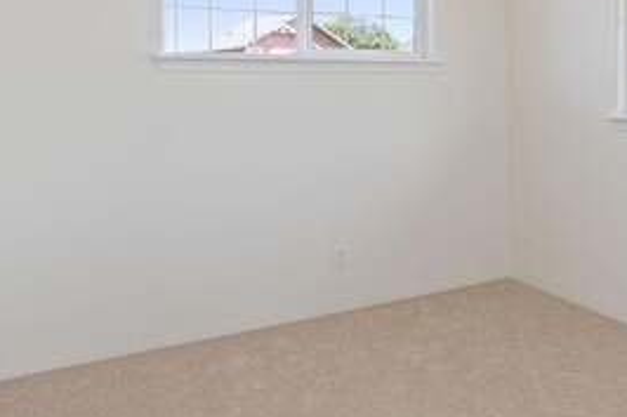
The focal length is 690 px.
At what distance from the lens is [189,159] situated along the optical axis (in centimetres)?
330

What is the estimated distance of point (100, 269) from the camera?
320 cm

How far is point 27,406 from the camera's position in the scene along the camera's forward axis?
9.30 feet

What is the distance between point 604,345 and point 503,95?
157 centimetres

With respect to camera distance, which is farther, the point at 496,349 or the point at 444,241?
the point at 444,241

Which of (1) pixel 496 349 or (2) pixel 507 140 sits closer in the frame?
(1) pixel 496 349

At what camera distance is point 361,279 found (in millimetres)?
3769

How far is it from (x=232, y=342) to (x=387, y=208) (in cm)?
106

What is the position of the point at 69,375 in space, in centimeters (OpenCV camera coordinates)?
(-98, 66, 310)

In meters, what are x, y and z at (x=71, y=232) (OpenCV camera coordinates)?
(-1.01, 0.08, 3.13)

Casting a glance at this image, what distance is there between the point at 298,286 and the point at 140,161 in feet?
3.31

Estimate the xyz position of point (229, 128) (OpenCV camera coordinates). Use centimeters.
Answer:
(-39, -40, 336)

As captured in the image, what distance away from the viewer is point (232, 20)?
335 cm

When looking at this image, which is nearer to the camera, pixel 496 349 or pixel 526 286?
pixel 496 349

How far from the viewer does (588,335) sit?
10.7ft

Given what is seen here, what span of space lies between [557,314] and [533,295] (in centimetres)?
31

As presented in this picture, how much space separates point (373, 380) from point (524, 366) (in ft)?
2.13

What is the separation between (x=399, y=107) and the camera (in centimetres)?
372

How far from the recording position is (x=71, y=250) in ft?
10.3

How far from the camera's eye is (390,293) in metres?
3.85

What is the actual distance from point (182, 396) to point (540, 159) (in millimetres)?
2267
